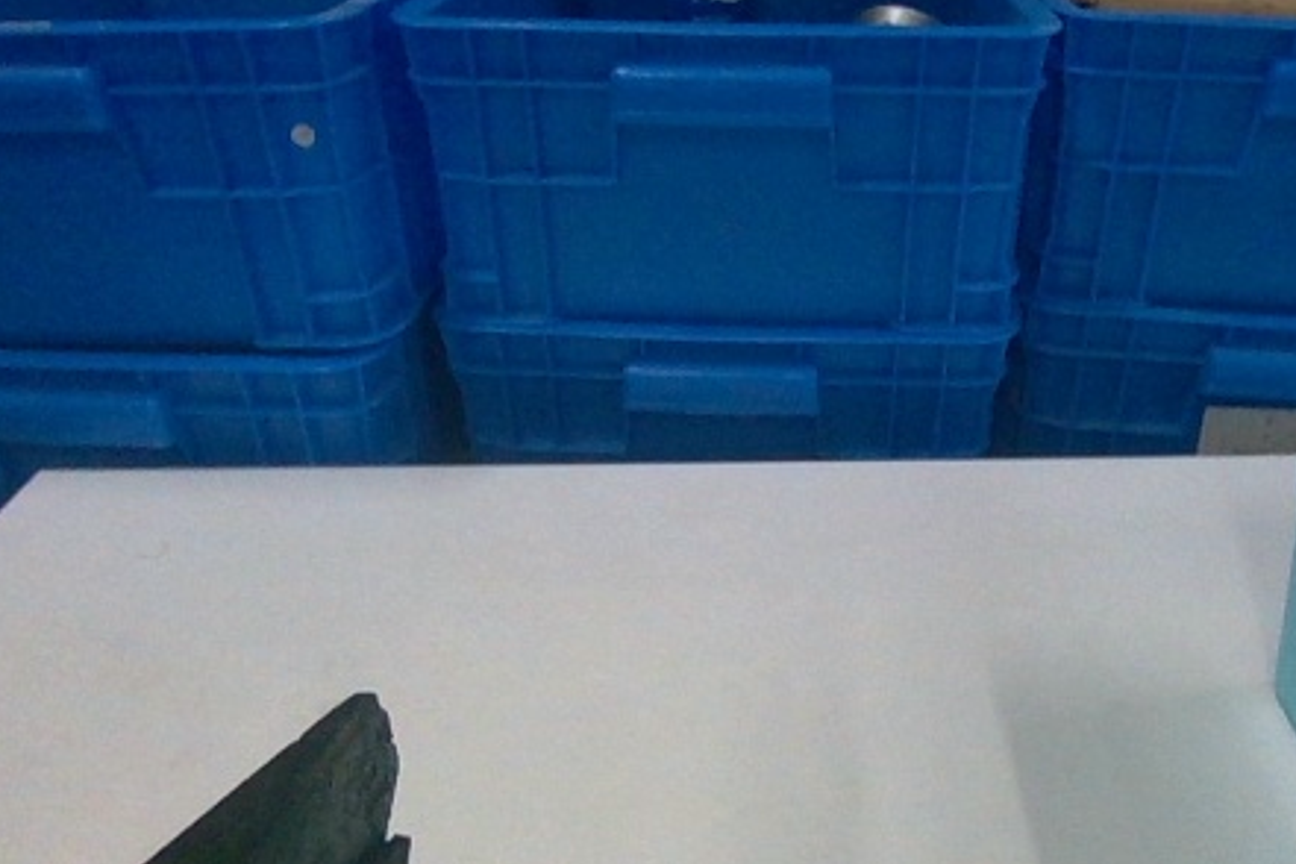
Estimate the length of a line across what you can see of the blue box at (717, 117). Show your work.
Physical span: about 28.9 cm
Opposite edges: (433, 117), (1027, 117)
Span in the image = 1027 - 433 = 594 px
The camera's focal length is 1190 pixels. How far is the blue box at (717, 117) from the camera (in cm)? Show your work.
Depth = focal length * physical span / span in the image = 1190 * 28.9 / 594 = 57.9 cm
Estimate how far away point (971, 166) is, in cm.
59.0
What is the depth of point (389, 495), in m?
0.58
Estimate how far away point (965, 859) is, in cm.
39.5
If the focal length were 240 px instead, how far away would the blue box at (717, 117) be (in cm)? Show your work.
Depth = focal length * physical span / span in the image = 240 * 28.9 / 594 = 11.7 cm
